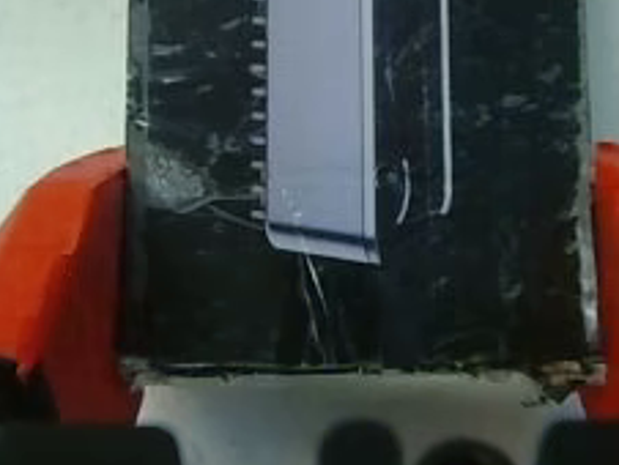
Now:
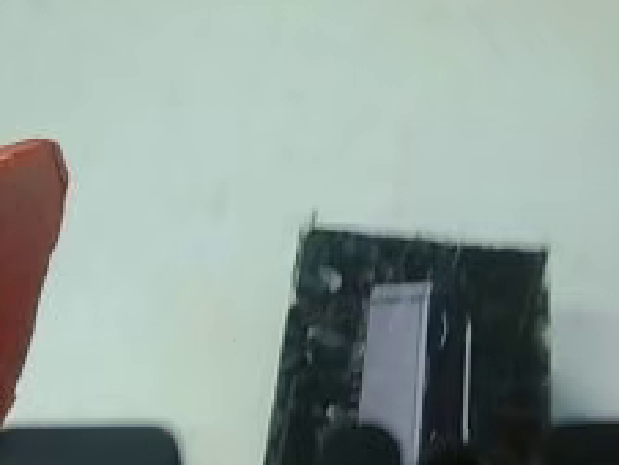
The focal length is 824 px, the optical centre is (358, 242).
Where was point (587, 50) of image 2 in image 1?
out of view
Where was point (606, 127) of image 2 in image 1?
out of view
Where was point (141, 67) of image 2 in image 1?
out of view
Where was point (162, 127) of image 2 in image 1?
out of view
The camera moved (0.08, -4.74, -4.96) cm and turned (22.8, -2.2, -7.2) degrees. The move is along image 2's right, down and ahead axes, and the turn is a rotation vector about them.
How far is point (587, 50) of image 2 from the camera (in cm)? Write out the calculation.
Match in image 1: out of view, so can't triangulate
Depth: about 29.1 cm
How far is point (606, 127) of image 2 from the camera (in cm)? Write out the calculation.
Match in image 1: out of view, so can't triangulate
Depth: about 26.7 cm
